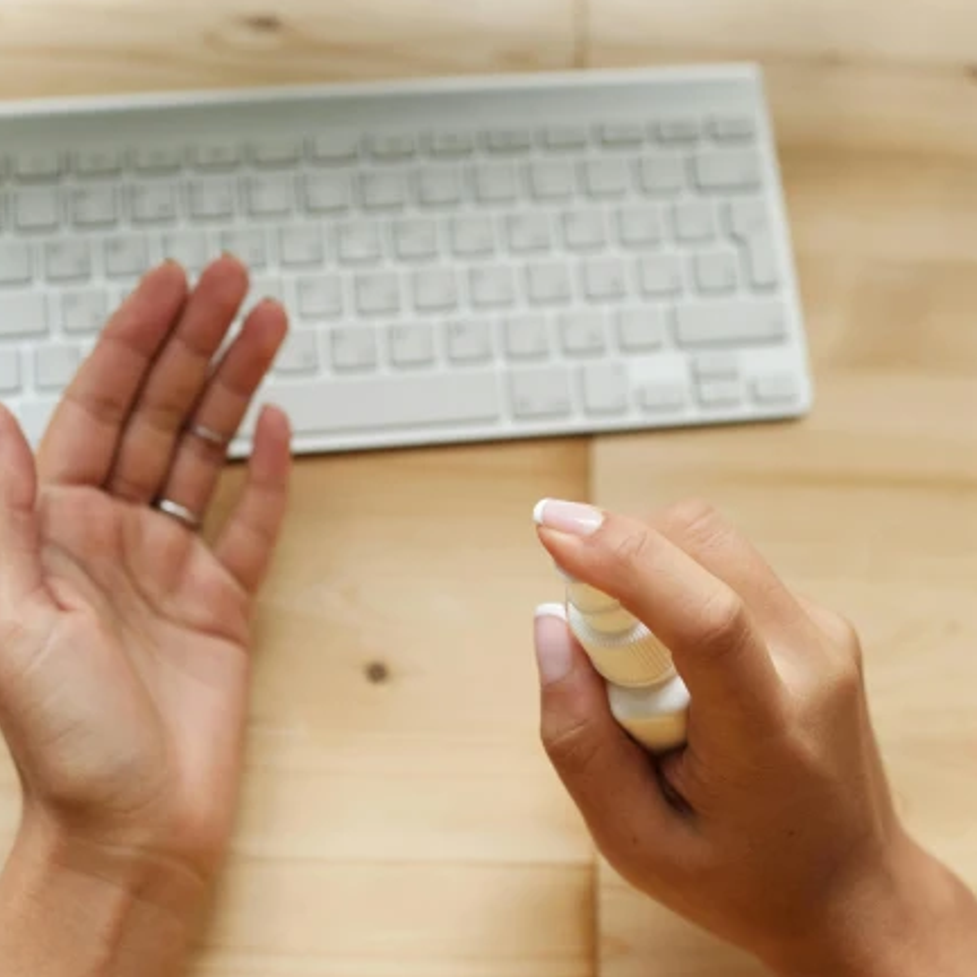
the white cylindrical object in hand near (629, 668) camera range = 57.6 centimetres
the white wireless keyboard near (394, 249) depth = 69.4 centimetres
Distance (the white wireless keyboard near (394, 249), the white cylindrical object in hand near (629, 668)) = 18.5 centimetres
